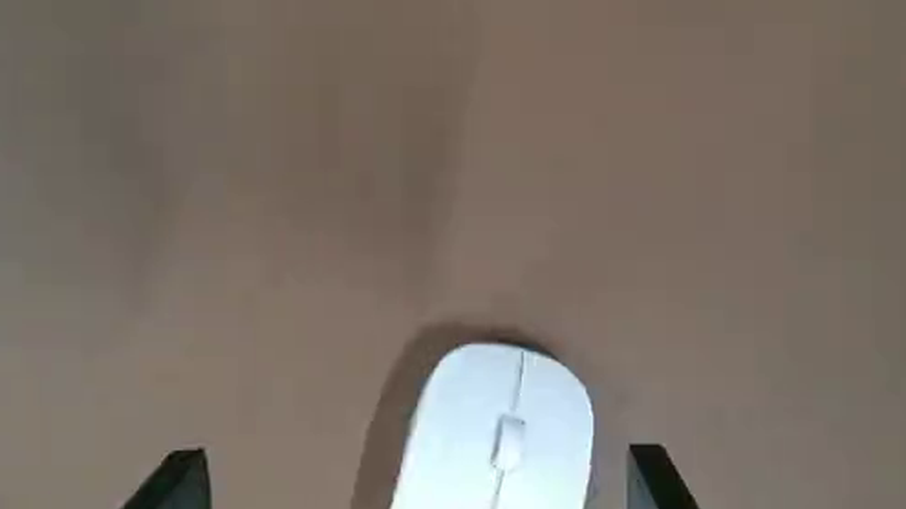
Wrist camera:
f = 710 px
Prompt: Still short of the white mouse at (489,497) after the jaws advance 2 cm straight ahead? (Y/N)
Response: Y

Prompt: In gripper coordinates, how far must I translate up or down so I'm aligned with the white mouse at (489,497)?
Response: 4.0 cm down

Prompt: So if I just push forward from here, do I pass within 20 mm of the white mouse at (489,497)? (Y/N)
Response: N

